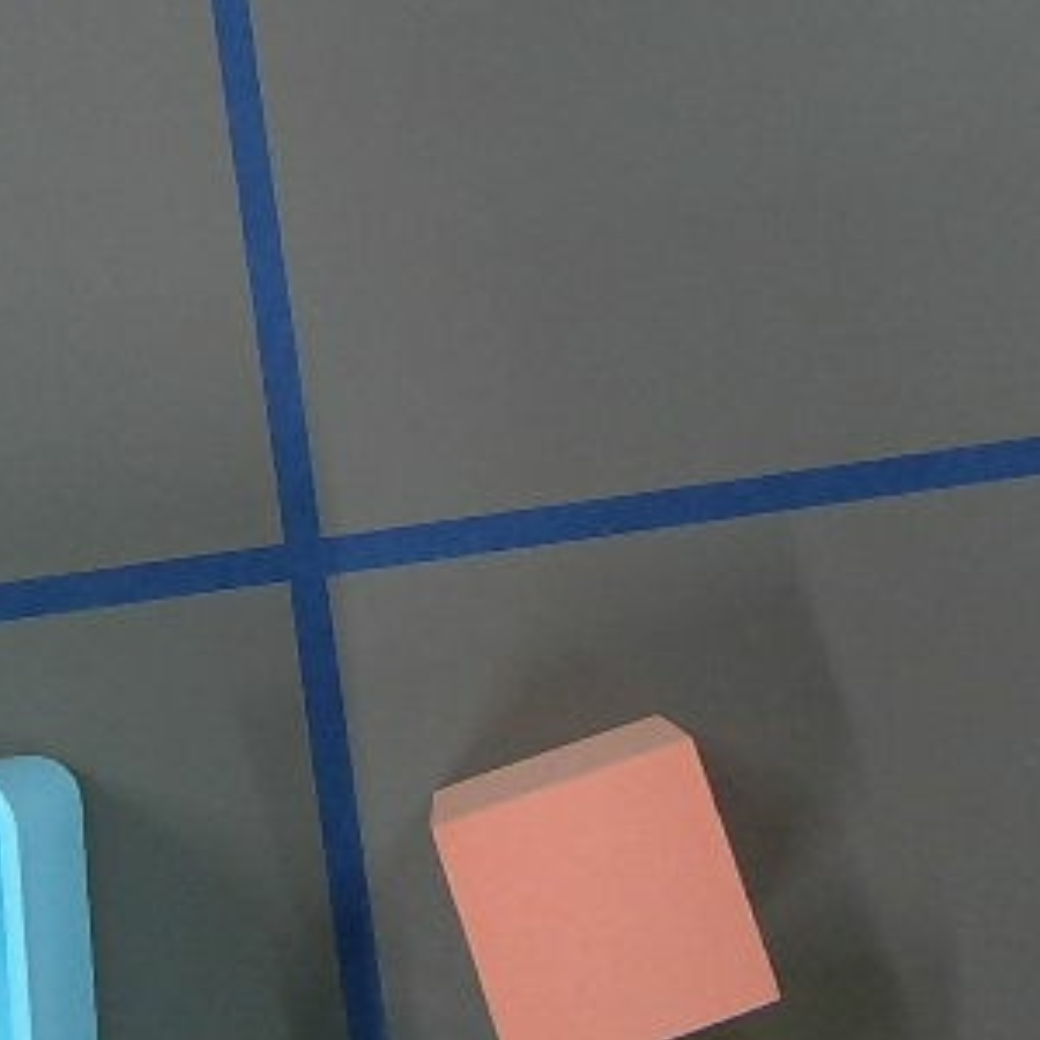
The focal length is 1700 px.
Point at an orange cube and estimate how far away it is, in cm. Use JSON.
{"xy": [615, 941], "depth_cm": 37.0}
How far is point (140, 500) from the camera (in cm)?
44.4
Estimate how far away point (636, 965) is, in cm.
36.9
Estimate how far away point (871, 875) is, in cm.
43.0
